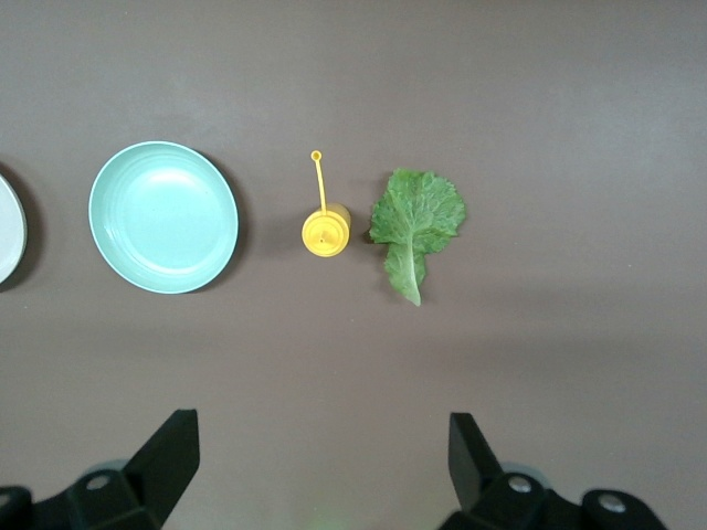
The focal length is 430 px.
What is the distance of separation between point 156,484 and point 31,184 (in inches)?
24.73

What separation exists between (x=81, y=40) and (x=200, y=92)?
164 millimetres

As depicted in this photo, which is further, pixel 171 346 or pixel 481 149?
pixel 171 346

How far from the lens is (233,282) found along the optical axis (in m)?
0.60

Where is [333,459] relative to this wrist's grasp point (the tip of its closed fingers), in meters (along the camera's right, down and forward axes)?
(-0.024, 0.232, 0.480)

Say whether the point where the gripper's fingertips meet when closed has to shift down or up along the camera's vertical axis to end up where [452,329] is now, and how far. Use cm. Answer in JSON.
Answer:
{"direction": "down", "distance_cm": 2.8}

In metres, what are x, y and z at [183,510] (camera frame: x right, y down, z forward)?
(-0.274, 0.388, 0.673)

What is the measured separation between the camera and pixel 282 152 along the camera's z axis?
0.56 m

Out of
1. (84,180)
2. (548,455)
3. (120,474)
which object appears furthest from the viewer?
(548,455)

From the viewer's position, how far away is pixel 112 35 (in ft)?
1.76

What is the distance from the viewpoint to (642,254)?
0.56 meters

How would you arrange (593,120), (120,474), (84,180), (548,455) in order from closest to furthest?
1. (120,474)
2. (593,120)
3. (84,180)
4. (548,455)

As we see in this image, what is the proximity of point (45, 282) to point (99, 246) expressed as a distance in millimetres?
123

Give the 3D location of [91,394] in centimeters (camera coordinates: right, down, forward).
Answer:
(-40.0, 19.3, 63.9)

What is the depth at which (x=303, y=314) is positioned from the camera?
0.60 meters

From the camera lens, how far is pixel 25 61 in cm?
54.9

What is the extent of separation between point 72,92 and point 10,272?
26.0 cm

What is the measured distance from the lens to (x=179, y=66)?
54.2 centimetres

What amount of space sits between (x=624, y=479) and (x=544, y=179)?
465mm

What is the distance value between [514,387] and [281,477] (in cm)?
37.6

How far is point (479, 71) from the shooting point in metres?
0.53

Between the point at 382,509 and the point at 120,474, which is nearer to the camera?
the point at 120,474

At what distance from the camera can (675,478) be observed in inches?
24.64

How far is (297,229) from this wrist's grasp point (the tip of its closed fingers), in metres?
0.43

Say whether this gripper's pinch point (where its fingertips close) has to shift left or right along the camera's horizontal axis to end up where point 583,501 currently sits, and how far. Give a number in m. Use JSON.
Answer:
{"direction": "right", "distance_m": 0.066}

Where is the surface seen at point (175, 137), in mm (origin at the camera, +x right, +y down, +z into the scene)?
(-239, -171, 560)
